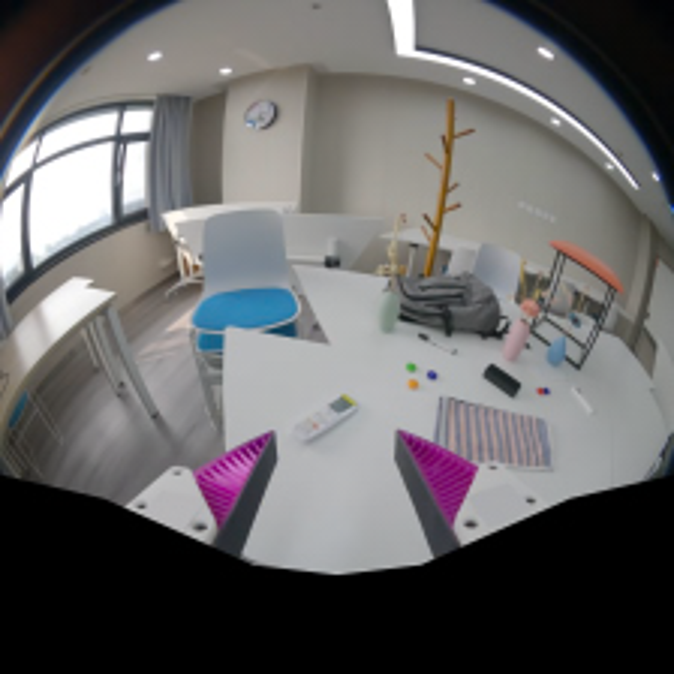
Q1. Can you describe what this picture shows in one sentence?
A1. A gripper with magenta ribbed fingers reaches over a white table holding a remote, a striped cloth, a grey backpack, bottles and small colourful balls in a bright room with chairs and windows.

Q2. distance between the chair located at (242, 287) and the remote located at (329, 419)? Reply in plain English.
A2. Straight-line distance, the chair located at (242, 287) to the remote located at (329, 419): 90.9 cm.

Q3. Which one is less deep in the scene, the striped towel located at (494, 434) or the white table located at (332, 377)? Answer in a sentence.
A3. Comparing how far the striped towel located at (494, 434) and the white table located at (332, 377) are from the camera, the nearer is the striped towel.

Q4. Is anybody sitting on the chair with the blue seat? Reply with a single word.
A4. No

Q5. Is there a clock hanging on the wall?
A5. Yes, there is.

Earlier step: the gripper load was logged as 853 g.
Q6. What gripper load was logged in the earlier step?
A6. The logged gripper load was 853 g.

